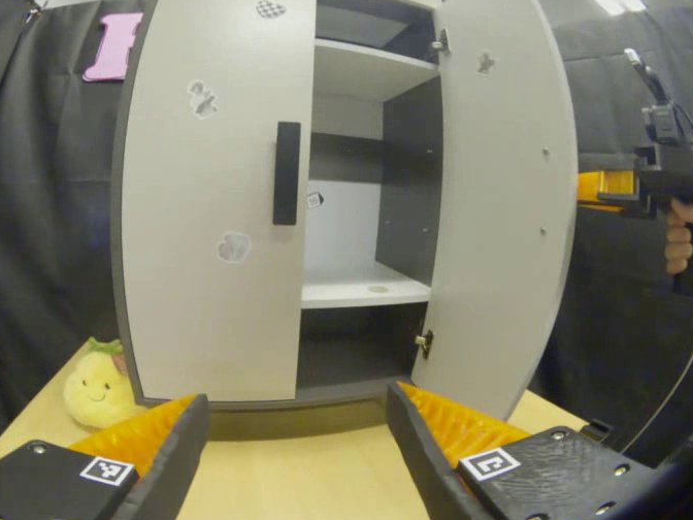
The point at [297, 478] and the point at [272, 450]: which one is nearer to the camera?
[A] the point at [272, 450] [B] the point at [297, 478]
B
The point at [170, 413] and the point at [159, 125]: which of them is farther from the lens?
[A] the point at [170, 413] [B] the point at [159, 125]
B
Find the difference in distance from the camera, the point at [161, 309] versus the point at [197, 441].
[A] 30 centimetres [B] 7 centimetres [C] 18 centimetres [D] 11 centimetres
A
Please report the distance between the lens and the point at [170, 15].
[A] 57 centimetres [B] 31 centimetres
B
